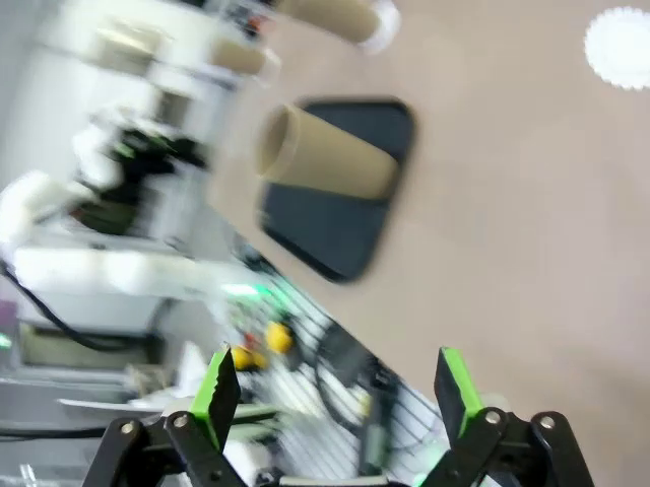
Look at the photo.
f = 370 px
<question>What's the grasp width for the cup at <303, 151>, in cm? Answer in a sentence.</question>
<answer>The physical width of the cup at <303, 151> comes out to 7.3 cm.</answer>
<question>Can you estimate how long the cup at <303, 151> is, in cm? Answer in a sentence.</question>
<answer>The true length of the cup at <303, 151>, not its pixel size, is 16.9 cm.</answer>
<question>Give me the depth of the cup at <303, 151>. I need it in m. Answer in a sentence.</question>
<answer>From the lens, the cup at <303, 151> is about 0.359 m away.</answer>
